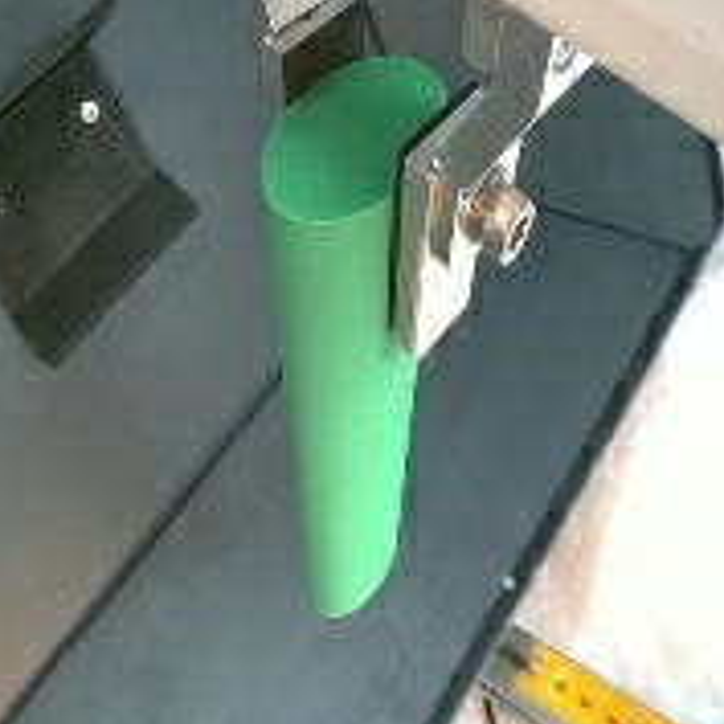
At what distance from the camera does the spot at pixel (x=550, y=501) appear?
About 0.476m.
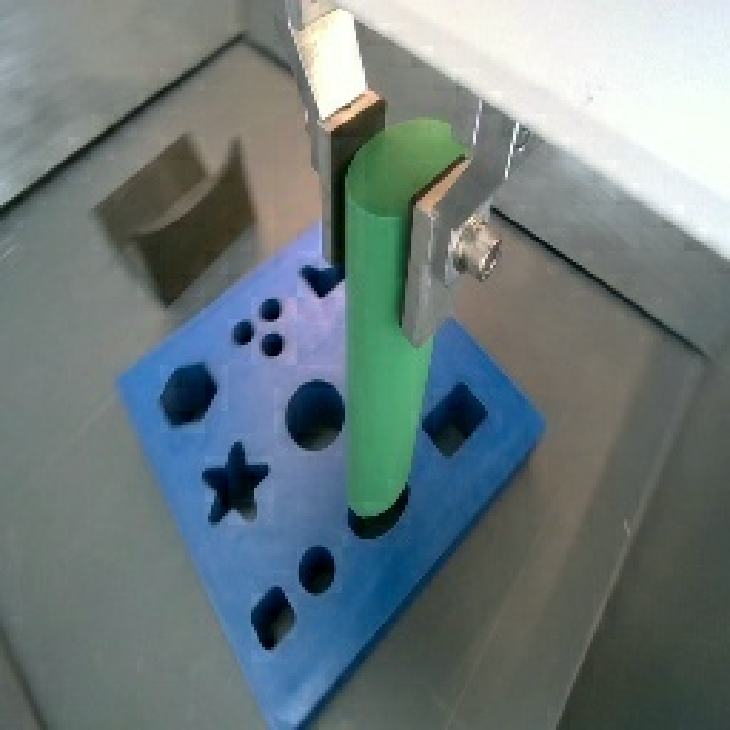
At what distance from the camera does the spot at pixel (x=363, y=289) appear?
About 0.137m.
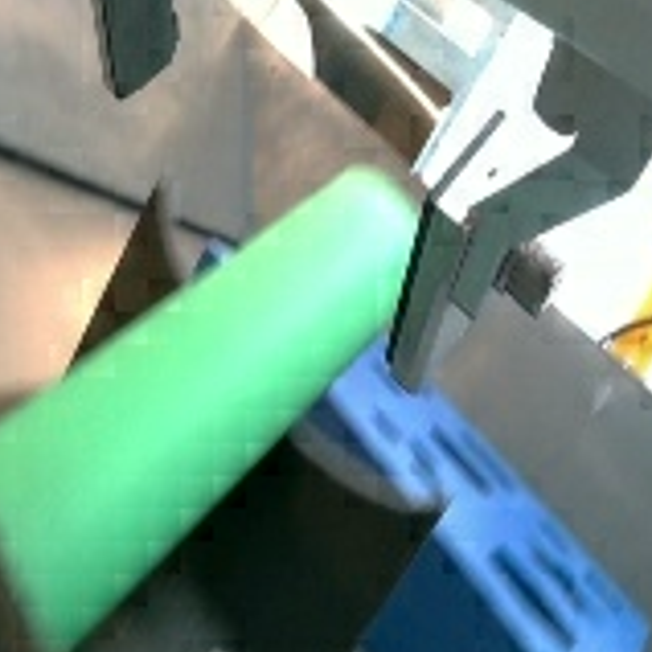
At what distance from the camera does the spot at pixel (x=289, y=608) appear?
About 0.190m.
